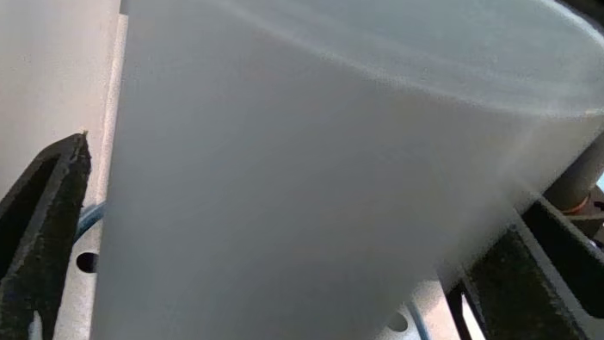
[INFO] distant one of the spot at [391, 29], the spot at [602, 209]: the spot at [602, 209]
[INFO] depth reading for the spot at [464, 12]: 9.9 cm
[INFO] the spot at [589, 170] range from camera: 40.7 cm
